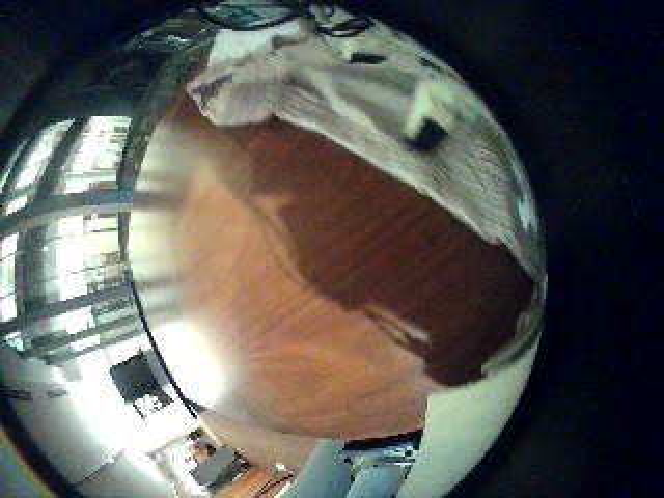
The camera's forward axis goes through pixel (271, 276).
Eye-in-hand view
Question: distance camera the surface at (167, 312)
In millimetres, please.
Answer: ~254 mm

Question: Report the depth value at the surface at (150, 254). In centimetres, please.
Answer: ~26.4 cm

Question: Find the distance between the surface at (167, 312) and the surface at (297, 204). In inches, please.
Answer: ~11.5 in

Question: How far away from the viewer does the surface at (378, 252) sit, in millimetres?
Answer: ~63 mm

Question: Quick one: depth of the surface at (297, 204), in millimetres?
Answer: ~82 mm

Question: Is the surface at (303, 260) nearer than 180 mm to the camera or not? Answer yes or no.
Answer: yes

